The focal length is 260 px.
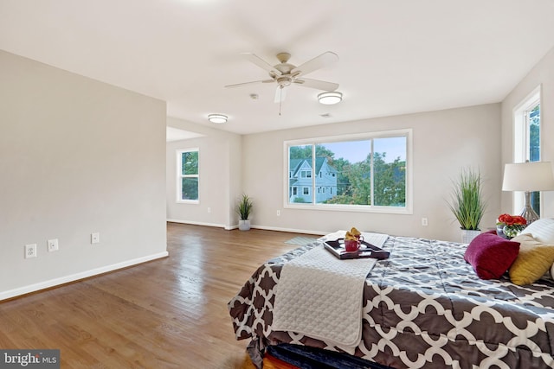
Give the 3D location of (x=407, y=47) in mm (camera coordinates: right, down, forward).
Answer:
(1193, -1252, 2387)

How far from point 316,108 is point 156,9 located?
2.85 m

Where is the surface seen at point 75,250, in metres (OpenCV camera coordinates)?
(-2.29, 0.75, 2.96)

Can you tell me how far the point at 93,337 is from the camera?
188 cm

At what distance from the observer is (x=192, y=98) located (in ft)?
12.3

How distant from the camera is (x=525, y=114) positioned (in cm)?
332

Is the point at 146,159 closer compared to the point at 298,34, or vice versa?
the point at 298,34

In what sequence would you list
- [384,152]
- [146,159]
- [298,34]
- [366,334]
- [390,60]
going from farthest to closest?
[384,152] > [146,159] > [390,60] > [298,34] > [366,334]

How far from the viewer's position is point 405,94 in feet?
11.9

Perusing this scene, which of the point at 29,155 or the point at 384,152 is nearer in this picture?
the point at 29,155

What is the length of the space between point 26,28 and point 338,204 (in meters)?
4.96

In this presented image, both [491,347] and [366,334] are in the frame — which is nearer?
[491,347]

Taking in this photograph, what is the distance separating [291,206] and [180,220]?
3.28 m

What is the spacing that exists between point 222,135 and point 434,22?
4719 mm

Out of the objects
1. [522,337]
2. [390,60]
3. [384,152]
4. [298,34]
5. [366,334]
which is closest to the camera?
[522,337]

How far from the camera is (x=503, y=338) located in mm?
1092

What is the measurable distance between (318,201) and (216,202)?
99.6 inches

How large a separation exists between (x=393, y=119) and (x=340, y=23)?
316cm

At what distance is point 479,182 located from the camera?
4.09 m

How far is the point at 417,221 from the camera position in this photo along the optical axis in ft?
15.0

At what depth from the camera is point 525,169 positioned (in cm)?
231

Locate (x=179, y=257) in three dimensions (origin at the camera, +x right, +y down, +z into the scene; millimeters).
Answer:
(-1451, 1096, 3885)

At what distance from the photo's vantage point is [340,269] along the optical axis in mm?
1571
